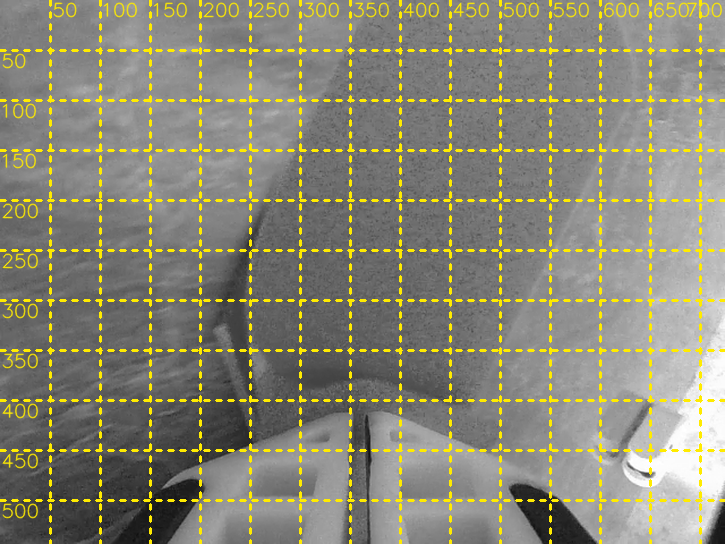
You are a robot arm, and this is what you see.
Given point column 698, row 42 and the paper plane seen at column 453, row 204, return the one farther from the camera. point column 698, row 42
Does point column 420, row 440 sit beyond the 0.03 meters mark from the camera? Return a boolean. True
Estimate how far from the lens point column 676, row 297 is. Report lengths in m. 0.30
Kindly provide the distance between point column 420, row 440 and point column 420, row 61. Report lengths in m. 0.07
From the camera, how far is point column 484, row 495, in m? 0.06
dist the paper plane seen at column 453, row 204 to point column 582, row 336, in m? 0.13
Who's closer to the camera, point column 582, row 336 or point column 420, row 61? point column 420, row 61
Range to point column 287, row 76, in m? 0.06
